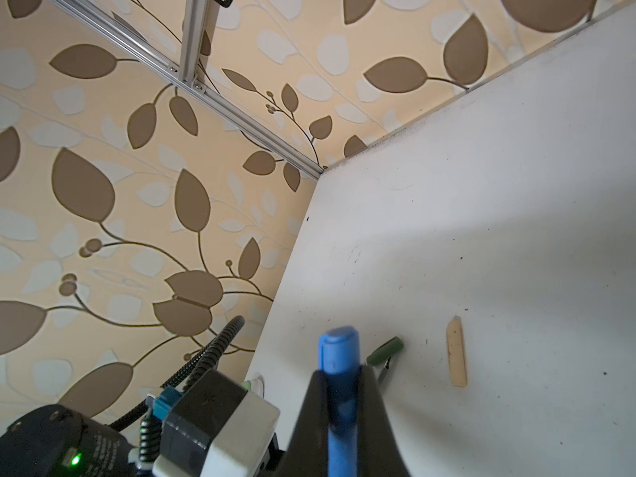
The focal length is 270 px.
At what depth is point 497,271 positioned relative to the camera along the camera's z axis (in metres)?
0.26

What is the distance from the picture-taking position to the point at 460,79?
1.406 feet

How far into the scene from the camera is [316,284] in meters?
0.57

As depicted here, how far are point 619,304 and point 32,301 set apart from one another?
2.885 ft

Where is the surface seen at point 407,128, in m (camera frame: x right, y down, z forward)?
(0.182, -0.206, 0.518)

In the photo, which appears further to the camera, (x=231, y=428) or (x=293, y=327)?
(x=293, y=327)

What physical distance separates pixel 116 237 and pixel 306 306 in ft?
1.50

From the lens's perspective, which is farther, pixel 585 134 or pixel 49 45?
pixel 49 45

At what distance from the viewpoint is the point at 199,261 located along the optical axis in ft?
2.37

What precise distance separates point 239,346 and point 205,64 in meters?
0.68

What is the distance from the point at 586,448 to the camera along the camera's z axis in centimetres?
16.9

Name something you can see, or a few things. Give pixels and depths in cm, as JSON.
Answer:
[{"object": "blue cap", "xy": [339, 355], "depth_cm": 8.8}]

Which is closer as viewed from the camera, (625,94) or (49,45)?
(625,94)

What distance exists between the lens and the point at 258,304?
31.12 inches

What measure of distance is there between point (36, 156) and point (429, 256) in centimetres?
78.2

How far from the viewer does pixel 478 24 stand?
0.35 metres

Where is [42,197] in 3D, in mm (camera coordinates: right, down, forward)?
(-557, -79, 595)

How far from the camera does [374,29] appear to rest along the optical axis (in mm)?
418
